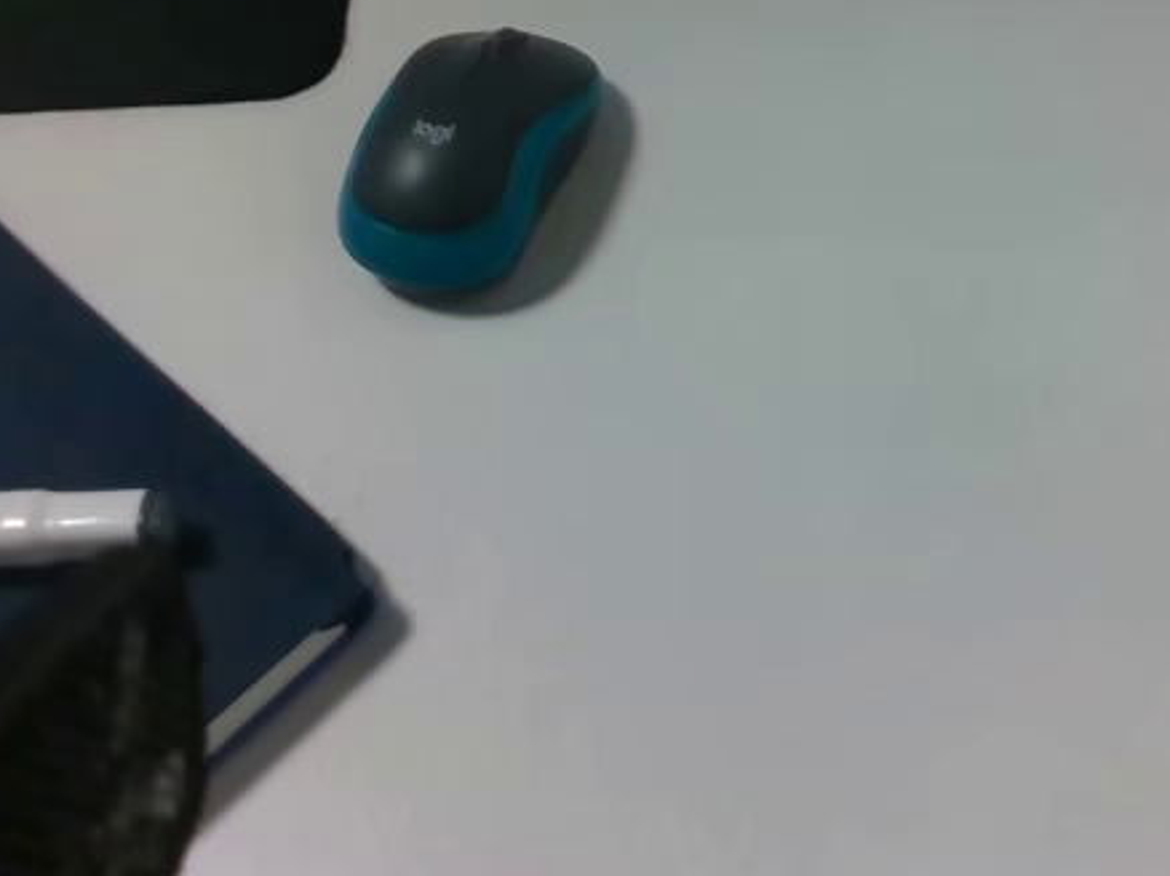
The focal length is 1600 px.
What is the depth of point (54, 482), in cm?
40.8
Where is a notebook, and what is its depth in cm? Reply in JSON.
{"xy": [62, 452], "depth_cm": 41.4}
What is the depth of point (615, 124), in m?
0.479
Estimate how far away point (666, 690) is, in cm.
37.6
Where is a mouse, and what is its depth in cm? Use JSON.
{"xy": [468, 158], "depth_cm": 43.1}
